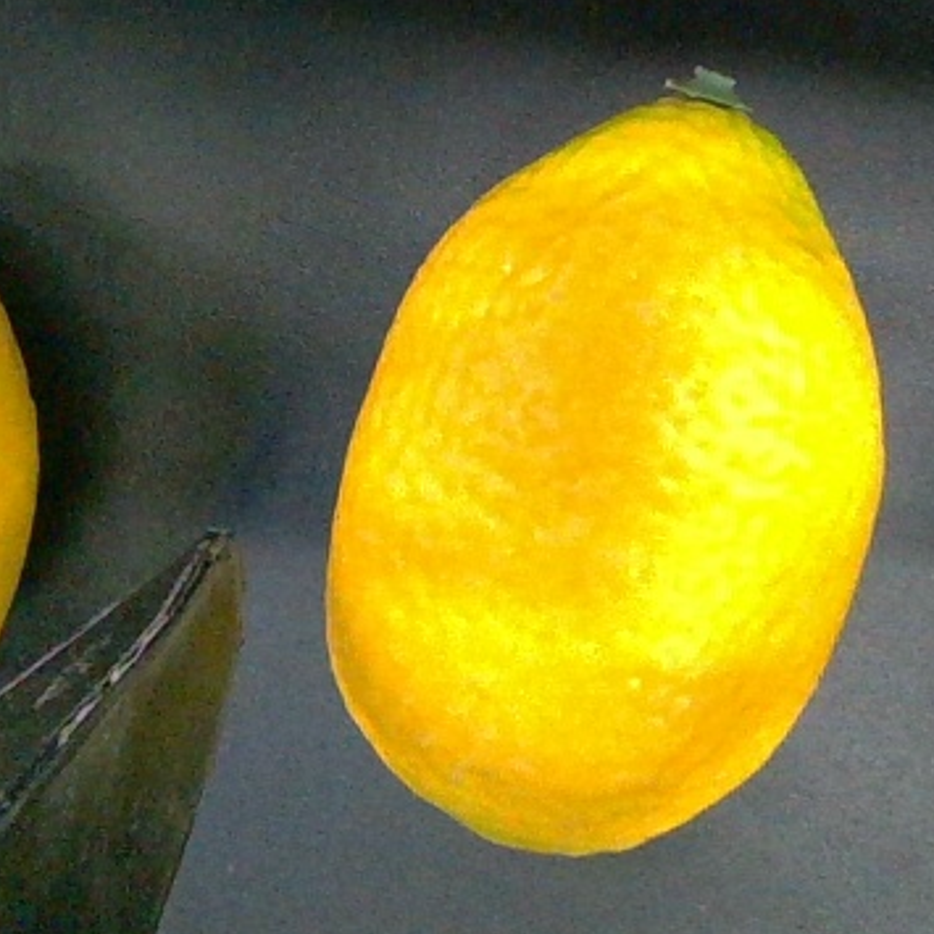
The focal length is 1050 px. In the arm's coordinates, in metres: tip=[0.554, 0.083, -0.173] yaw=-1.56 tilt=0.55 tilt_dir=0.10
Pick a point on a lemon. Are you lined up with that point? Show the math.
Lemon: pixel (606, 488)
Where the gripper would land: (656, 573)
Error right in the image: about -0.005 m
Error up in the image: about 0.009 m
Image right, in the arm's axes = (cos(yaw), sin(yaw)) = (cos(-1.56), sin(-1.56)) = (0.011, -1.000)
Image up, in the arm's axes = (-sin(yaw), cos(yaw)) = (1.000, 0.011)
Move = error right * image right + error up * image up = -0.005 * (0.011, -1.000) + 0.009 * (1.000, 0.011) = (0.009, 0.005) m
Target = tip + move = (0.554, 0.083) + (0.009, 0.005) = (0.563, 0.088) m
Length of the move = sqrt(0.009^2 + 0.005^2) = 0.010 m
Lined up (within 0.02 m)? 0.010 < 0.02, so yes
